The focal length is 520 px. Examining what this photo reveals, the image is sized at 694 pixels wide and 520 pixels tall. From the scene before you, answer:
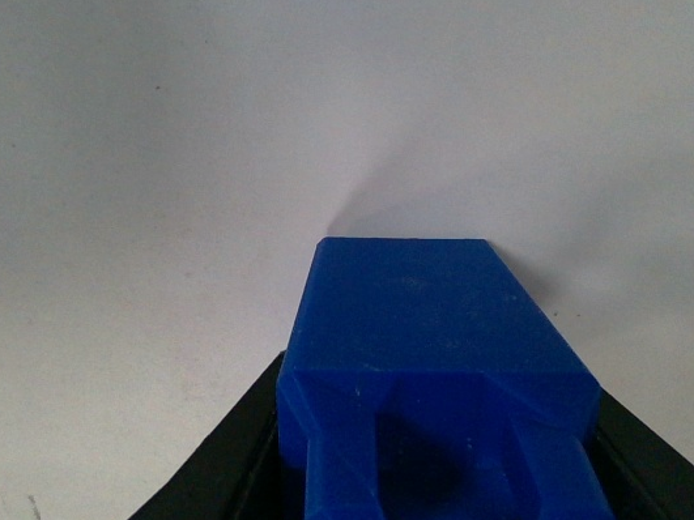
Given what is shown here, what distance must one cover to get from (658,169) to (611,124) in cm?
1.7

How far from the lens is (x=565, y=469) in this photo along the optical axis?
0.063 m

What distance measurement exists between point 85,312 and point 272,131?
2.72 inches

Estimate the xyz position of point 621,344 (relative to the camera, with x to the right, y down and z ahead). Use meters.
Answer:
(0.075, 0.023, 0.140)

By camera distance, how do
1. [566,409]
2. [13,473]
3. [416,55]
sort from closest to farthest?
[566,409], [416,55], [13,473]

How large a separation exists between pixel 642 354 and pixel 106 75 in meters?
0.154

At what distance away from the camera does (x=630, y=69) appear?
0.118 meters

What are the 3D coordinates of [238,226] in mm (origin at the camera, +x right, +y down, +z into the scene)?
(-27, -8, 129)

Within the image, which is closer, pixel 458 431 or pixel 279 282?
pixel 458 431

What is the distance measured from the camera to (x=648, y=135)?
0.122 m

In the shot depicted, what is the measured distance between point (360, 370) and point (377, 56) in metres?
0.077

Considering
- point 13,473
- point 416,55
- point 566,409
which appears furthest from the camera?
point 13,473

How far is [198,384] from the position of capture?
144mm

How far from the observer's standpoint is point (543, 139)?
0.400 feet

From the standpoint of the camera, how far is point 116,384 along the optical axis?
144mm

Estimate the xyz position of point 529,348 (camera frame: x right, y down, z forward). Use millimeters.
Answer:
(27, 13, 76)

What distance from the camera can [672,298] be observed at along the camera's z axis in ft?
0.445

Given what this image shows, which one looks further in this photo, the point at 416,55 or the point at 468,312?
the point at 416,55

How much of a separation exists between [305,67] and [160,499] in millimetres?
91

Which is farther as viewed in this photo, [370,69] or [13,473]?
[13,473]

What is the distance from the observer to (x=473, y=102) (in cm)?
11.9

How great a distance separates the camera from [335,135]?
122 mm
